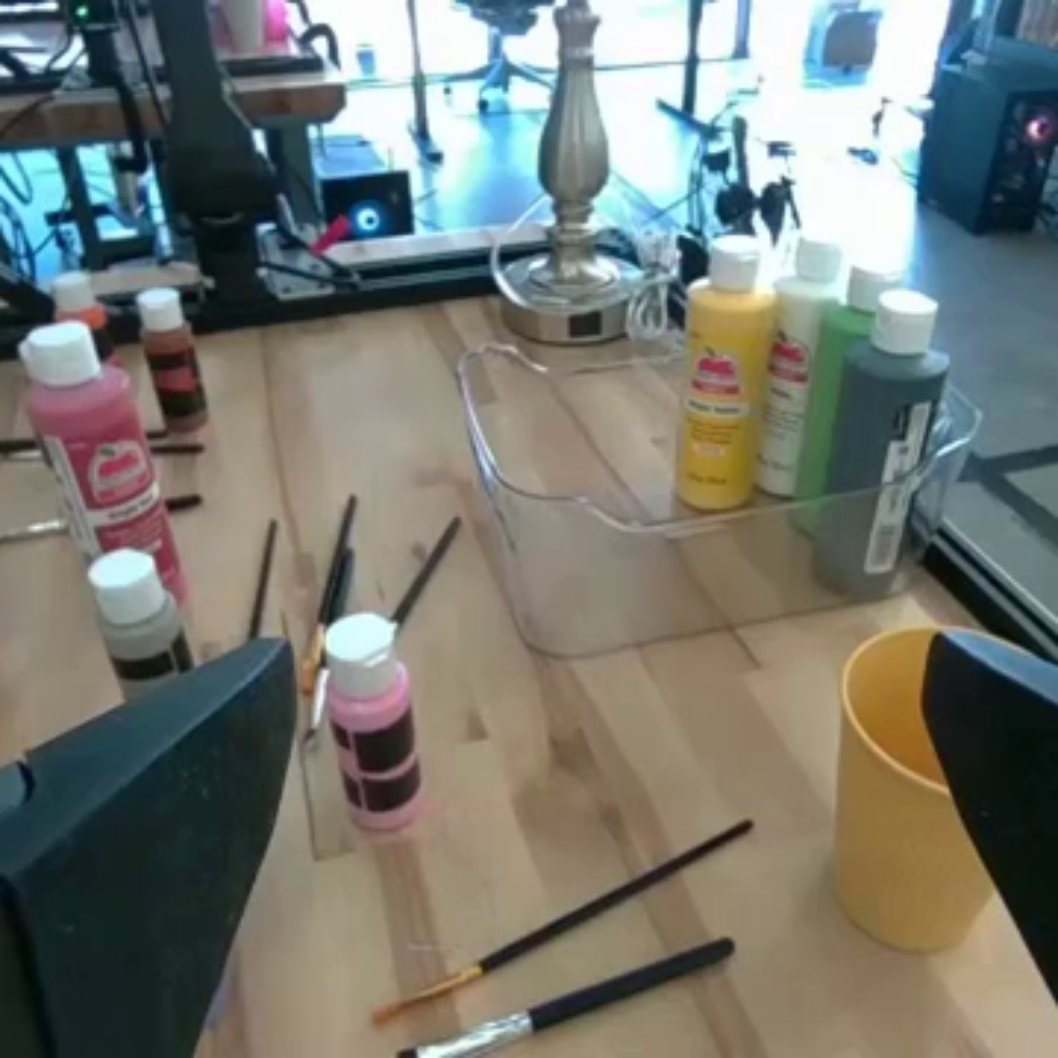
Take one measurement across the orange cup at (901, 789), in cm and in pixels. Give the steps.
Real span ≈ 12.0 cm
Endpoints: (884, 634), (920, 949)
Span in pixels = sqrt((920 - 884)^2 + (949 - 634)^2) = 317 px
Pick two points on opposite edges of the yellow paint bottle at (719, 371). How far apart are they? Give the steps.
Real span ≈ 4.3 cm
Endpoints: (690, 370), (766, 375)
Span in pixels = sqrt((766 - 690)^2 + (375 - 370)^2) = 76 px
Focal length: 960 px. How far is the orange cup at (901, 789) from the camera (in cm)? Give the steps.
Distance = focal length * real span / span in pixels = 960 * 12.0 / 317 = 36.3 cm
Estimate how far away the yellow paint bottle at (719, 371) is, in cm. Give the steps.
Distance = focal length * real span / span in pixels = 960 * 4.3 / 76 = 54.3 cm
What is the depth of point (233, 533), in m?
0.590
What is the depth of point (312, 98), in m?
1.600
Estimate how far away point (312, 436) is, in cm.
68.4
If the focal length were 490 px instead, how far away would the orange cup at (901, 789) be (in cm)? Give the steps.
Distance = focal length * real span / span in pixels = 490 * 12.0 / 317 = 18.5 cm
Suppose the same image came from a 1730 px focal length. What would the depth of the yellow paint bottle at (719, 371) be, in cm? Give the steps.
Distance = focal length * real span / span in pixels = 1730 * 4.3 / 76 = 97.9 cm
